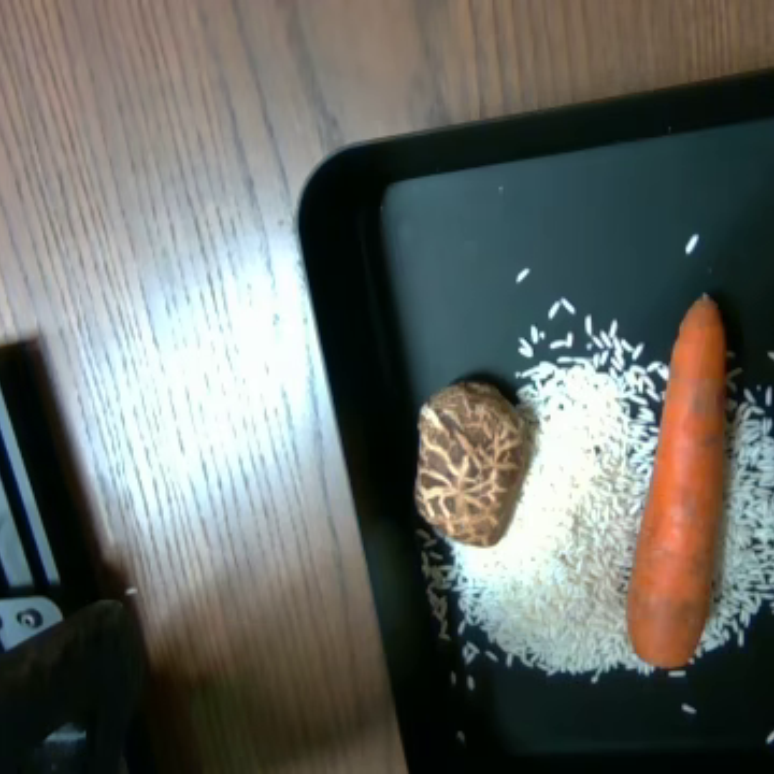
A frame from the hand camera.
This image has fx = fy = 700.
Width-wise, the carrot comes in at 0.025 metres.
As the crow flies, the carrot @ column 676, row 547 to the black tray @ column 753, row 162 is 0.136 metres.
